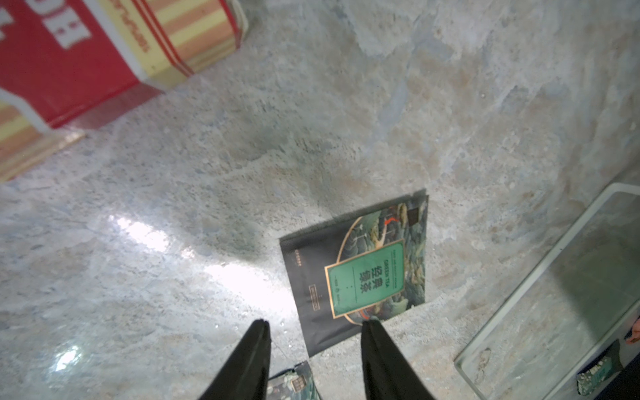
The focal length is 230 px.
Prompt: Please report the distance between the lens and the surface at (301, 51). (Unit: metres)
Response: 0.088 metres

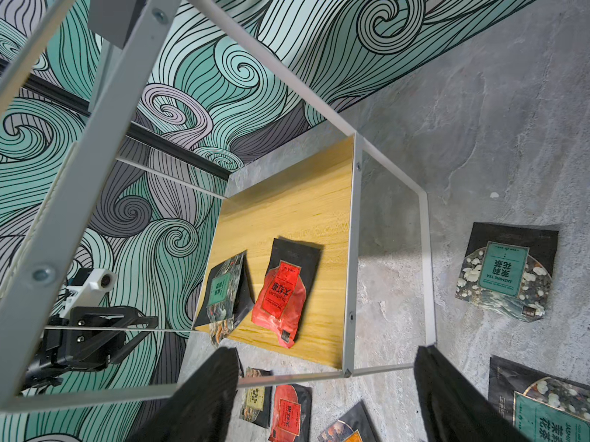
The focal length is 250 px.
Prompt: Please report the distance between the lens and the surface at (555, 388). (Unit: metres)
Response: 0.191 metres

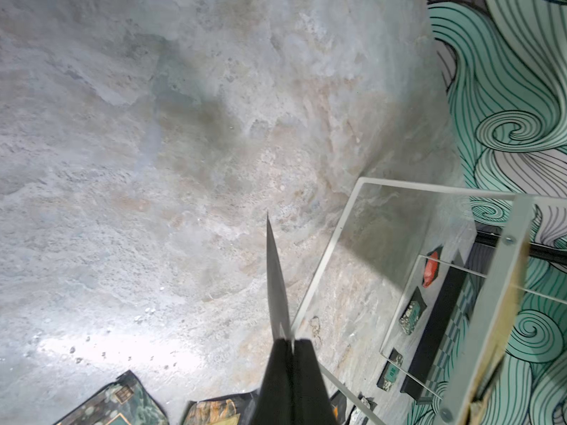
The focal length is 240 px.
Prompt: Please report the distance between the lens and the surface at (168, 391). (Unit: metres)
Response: 0.199 metres

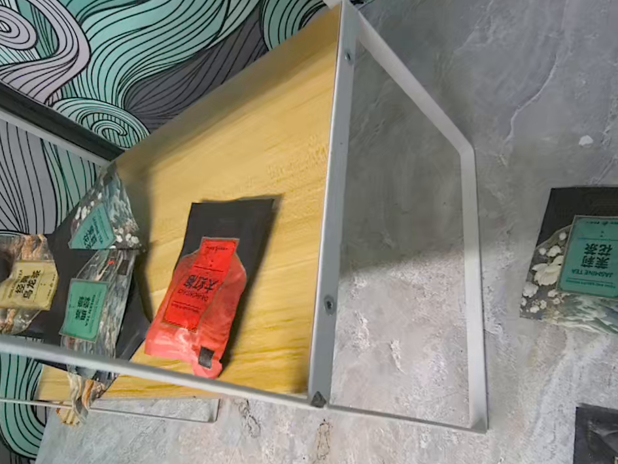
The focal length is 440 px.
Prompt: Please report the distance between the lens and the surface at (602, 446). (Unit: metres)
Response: 0.220 metres

